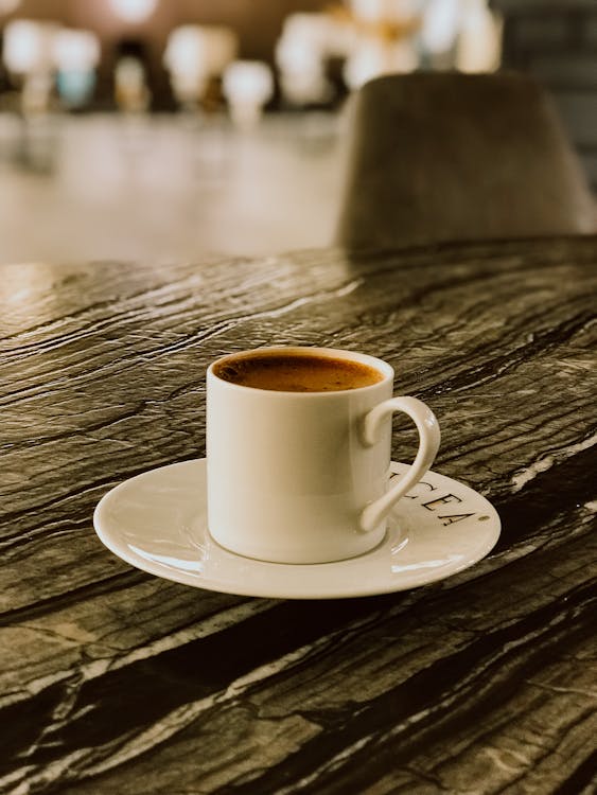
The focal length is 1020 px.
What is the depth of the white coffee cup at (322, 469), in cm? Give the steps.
Edges: (206, 447), (439, 447)
True size ≈ 9.5 cm
Size in pixels = 439 - 206 = 233 px
Distance = focal length * true size / size in pixels = 1020 * 9.5 / 233 = 41.6 cm
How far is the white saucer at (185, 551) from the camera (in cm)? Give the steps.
Edges: (92, 520), (497, 543)
True size ≈ 16.6 cm
Size in pixels = sqrt((497 - 92)^2 + (543 - 520)^2) = 406 px
Distance = focal length * true size / size in pixels = 1020 * 16.6 / 406 = 41.7 cm
